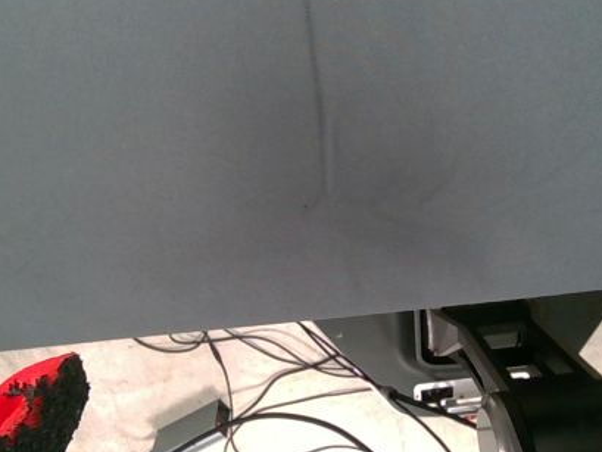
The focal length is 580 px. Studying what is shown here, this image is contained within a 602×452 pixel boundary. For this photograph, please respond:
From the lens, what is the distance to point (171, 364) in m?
1.473

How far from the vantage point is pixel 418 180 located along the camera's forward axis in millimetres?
268

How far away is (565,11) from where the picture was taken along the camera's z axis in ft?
0.772

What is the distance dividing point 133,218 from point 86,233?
0.025 m

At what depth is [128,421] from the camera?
1.564 meters

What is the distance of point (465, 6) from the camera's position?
23.4 cm

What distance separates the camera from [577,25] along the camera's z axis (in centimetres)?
23.8

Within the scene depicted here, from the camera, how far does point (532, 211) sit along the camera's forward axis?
0.276 metres

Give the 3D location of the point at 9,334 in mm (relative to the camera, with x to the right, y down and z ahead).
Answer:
(-154, 58, 304)

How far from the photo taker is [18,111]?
250mm

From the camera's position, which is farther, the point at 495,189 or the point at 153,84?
the point at 495,189

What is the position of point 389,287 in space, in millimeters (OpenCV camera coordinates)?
(45, 32, 295)

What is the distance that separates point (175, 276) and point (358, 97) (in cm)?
12.5

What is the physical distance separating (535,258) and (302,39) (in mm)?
158

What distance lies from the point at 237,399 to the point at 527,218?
1310 mm

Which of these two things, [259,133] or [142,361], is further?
[142,361]

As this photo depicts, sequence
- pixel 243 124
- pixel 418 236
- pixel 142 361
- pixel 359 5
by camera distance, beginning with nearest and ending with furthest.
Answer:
pixel 359 5 < pixel 243 124 < pixel 418 236 < pixel 142 361

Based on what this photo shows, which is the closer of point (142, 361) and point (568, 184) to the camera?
point (568, 184)

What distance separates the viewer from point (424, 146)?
26.1 cm

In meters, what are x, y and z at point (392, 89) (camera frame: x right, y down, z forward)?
(0.039, -0.059, 0.248)

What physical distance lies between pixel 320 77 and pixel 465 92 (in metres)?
0.064

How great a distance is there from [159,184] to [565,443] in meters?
0.466

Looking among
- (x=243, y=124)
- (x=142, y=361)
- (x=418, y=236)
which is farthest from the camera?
(x=142, y=361)
